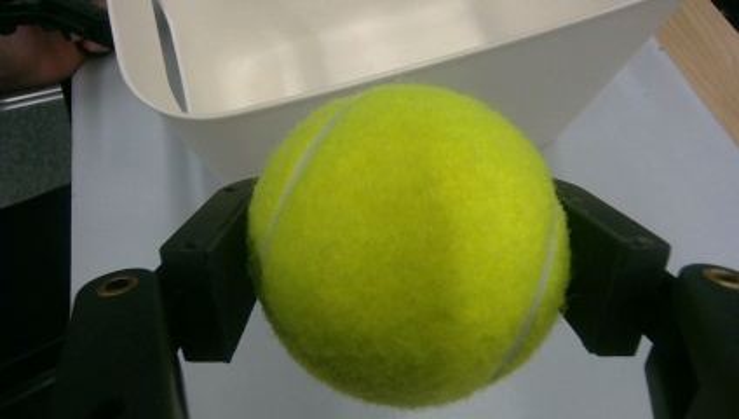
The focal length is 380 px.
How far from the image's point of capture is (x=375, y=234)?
0.07 m

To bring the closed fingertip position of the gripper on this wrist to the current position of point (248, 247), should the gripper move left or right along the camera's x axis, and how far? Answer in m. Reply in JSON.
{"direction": "left", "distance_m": 0.035}

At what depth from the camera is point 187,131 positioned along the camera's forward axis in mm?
138

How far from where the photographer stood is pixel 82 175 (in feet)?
0.96

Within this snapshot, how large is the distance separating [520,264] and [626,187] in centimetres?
27.3

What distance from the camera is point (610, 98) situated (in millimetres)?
313

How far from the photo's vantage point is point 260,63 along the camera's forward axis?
1.017 feet

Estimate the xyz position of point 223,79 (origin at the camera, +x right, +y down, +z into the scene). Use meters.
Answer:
(-0.112, -0.100, 0.293)

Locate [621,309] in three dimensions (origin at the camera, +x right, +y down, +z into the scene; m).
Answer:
(0.050, 0.020, 0.075)

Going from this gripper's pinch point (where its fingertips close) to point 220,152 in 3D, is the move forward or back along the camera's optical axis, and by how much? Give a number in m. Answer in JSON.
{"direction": "forward", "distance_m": 0.041}

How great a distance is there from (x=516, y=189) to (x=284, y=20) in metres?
0.30

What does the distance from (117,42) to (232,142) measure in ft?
0.19

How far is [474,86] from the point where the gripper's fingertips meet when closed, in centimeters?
8.8

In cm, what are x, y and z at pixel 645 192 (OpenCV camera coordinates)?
(20.6, -1.2, 28.0)

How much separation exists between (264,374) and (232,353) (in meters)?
0.18

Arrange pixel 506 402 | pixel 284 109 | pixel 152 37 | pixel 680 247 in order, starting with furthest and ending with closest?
pixel 680 247
pixel 506 402
pixel 152 37
pixel 284 109

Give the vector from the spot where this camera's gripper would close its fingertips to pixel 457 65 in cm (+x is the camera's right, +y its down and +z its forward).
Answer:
(2.5, -6.1, 3.2)

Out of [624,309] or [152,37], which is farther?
[152,37]

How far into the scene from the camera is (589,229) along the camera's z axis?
0.08m

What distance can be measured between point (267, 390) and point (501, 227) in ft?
0.71

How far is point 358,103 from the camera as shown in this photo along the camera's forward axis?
79mm

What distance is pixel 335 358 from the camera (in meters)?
0.07

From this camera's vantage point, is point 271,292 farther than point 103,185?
No

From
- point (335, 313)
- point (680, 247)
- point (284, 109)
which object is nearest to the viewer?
point (335, 313)

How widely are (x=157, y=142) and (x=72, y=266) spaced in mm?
108

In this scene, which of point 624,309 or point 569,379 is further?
point 569,379

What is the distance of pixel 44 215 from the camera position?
389 mm
